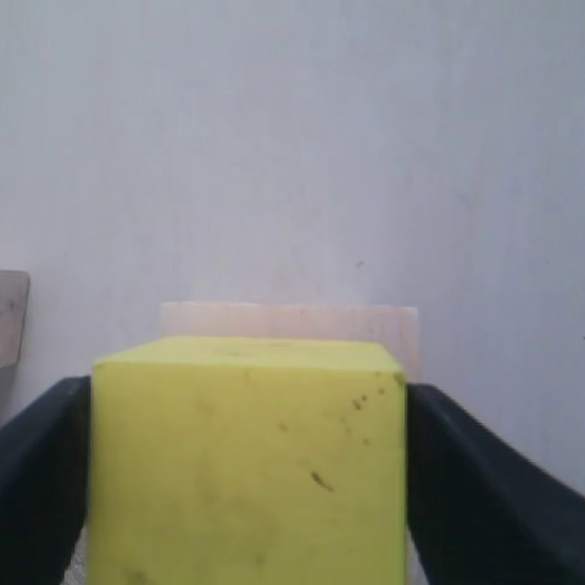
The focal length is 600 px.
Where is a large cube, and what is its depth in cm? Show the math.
Location: (243, 419)
Endpoints: (92, 461), (404, 461)
Apparent size = 404 - 92 = 312 px
Real size: about 5.1 cm
Depth = focal length * real size / apparent size = 600 * 5.1 / 312 = 9.8 cm
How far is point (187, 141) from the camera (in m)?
0.263
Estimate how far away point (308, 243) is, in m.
0.260
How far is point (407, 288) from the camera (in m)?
0.258
